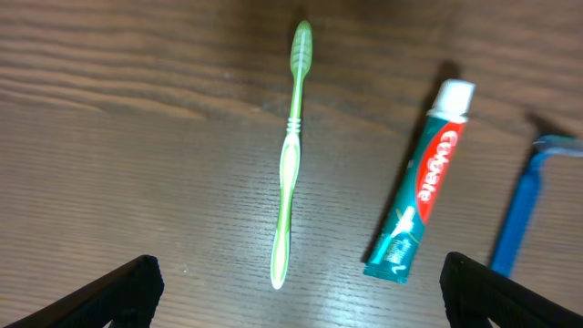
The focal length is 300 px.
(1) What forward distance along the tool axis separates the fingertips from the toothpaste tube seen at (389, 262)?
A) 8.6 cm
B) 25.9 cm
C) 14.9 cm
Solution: A
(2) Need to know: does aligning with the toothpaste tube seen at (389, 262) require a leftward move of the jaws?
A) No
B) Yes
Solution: A
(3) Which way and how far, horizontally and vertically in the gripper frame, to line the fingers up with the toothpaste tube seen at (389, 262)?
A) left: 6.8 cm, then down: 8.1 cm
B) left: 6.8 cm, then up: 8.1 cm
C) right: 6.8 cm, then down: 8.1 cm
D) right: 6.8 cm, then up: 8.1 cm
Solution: C
